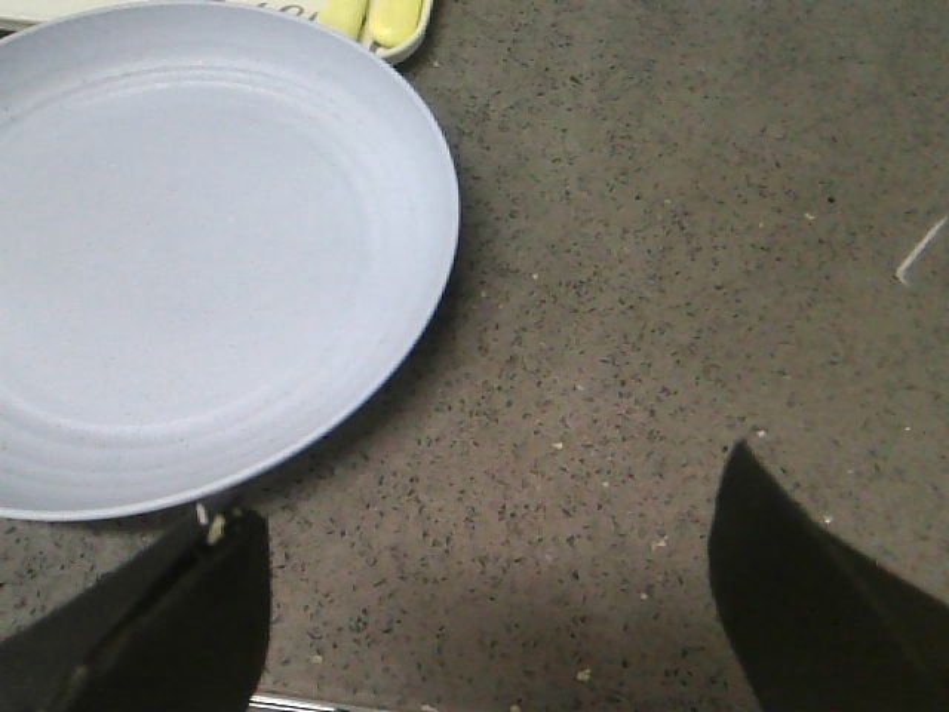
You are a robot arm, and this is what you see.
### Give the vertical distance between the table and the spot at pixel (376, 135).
1.5 centimetres

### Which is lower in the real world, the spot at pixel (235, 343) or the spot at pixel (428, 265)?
the spot at pixel (235, 343)

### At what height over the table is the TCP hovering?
12.0 centimetres

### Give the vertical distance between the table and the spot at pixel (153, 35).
2.4 centimetres

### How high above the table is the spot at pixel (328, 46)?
2.9 centimetres

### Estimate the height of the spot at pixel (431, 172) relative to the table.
2.5 centimetres

